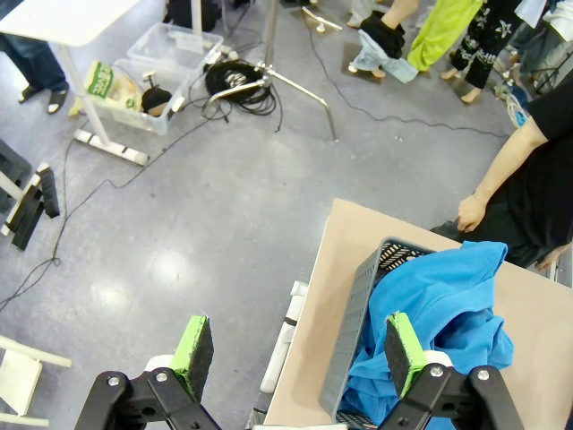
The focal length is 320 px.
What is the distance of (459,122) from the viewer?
2013mm

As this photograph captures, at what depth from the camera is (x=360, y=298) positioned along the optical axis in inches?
19.28

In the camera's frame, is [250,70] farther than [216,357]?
Yes

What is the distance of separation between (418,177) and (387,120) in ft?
1.366

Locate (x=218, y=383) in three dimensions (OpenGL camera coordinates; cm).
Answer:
(-29.2, -71.1, -122.0)

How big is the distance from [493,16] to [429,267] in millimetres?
2153

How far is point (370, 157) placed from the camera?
1.759 metres

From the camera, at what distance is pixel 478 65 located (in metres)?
1.932

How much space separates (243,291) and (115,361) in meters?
0.669

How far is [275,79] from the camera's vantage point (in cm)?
189.3

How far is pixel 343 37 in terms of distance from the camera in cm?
216.8

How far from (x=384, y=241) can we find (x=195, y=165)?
129.7 cm

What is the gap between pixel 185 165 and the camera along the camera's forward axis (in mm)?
1583

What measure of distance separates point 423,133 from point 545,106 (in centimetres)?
140.0

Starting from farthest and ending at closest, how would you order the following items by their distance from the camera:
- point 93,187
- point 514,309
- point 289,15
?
point 289,15 > point 93,187 > point 514,309

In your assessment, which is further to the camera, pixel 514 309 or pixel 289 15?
pixel 289 15

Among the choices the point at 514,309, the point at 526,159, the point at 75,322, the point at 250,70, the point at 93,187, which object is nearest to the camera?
the point at 514,309

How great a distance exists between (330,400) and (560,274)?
2317 millimetres

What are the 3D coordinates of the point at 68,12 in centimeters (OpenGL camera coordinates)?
(-77.3, 71.5, -79.1)

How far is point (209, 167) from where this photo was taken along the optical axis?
5.227 ft

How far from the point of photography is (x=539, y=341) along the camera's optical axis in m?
0.587

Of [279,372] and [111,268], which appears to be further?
[111,268]

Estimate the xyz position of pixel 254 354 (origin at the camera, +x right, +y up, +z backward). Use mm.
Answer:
(-139, -592, -1291)
